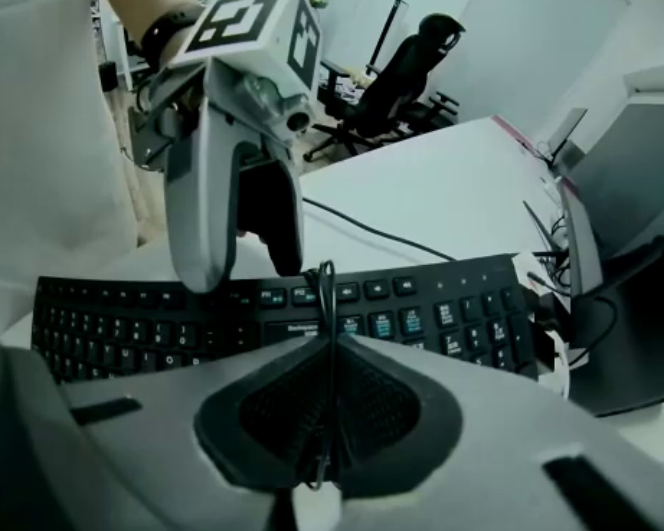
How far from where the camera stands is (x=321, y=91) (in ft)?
3.485

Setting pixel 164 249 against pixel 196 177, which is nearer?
pixel 196 177

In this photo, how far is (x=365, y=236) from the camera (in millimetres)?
297

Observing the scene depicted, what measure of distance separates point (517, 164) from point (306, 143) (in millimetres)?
1417

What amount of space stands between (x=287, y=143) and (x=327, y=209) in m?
0.135

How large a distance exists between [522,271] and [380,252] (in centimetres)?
29.7

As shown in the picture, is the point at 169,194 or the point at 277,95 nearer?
the point at 169,194

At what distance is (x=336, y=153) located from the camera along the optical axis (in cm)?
154.9

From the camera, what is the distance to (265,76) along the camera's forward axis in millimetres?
93

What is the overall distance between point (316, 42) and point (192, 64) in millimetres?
90

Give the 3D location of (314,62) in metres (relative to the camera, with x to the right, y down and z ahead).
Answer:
(-0.013, -0.143, 0.112)

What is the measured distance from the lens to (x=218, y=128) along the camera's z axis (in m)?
0.086

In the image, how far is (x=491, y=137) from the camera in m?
0.793

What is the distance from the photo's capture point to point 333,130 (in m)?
1.447

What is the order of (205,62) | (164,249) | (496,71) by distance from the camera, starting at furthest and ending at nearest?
(496,71)
(164,249)
(205,62)

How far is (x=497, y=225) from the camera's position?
0.416 metres

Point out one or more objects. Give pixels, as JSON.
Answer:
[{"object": "keyboard", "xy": [447, 318]}]

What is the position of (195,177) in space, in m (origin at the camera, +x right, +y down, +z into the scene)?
(-0.062, -0.038, 0.082)
